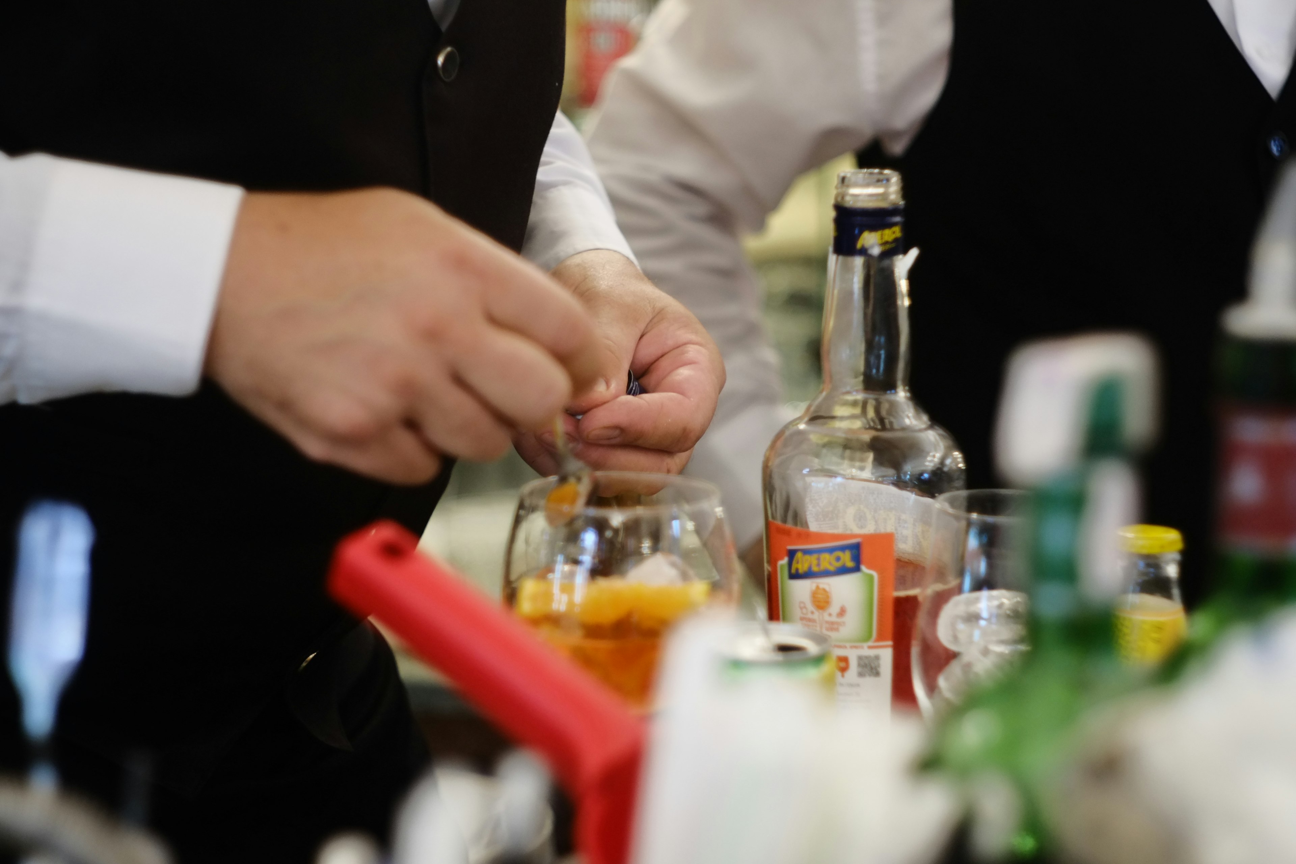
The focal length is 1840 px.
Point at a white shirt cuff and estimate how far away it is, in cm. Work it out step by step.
Location: (121, 281)
Edge pixels: (53, 398), (178, 178)
Size in the image = √((178 − 53)² + (398 − 178)²) = 253 px
Actual size ≈ 11.9 cm
Distance from the camera = focal length × actual size ÷ size in the image = 1840 × 11.9 ÷ 253 = 86.5 cm
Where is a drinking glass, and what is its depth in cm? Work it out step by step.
Location: (621, 570)
Edge pixels: (517, 614), (725, 523)
Size in the image = √((725 − 517)² + (614 − 523)²) = 227 px
Actual size ≈ 10.4 cm
Distance from the camera = focal length × actual size ÷ size in the image = 1840 × 10.4 ÷ 227 = 84.3 cm
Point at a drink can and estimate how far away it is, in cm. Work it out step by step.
Location: (779, 653)
Edge pixels: (725, 645), (832, 662)
Size in the image = √((832 − 725)² + (662 − 645)²) = 108 px
Actual size ≈ 4.6 cm
Distance from the camera = focal length × actual size ÷ size in the image = 1840 × 4.6 ÷ 108 = 78.4 cm
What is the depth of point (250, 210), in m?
0.868
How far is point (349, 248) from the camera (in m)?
0.847
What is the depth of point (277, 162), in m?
1.056
